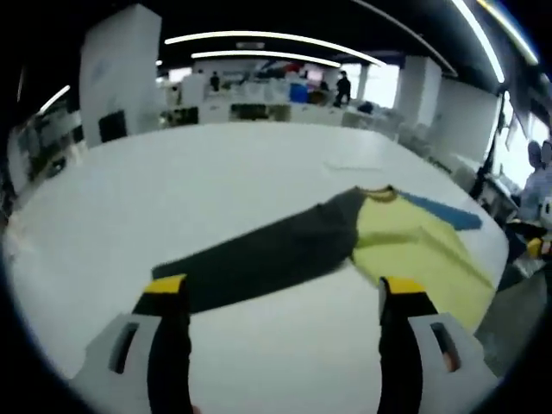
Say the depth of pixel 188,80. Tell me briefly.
Seen from the camera, pixel 188,80 lies at a depth of 165.2 cm.

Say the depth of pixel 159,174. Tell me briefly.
Seen from the camera, pixel 159,174 lies at a depth of 42.3 cm.

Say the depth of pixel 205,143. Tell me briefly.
Seen from the camera, pixel 205,143 lies at a depth of 62.8 cm.

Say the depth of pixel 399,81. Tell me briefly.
Seen from the camera, pixel 399,81 lies at a depth of 394.7 cm.

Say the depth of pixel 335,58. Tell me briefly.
Seen from the camera, pixel 335,58 lies at a depth of 549.4 cm.

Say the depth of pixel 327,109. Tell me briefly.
Seen from the camera, pixel 327,109 lies at a depth of 222.4 cm.

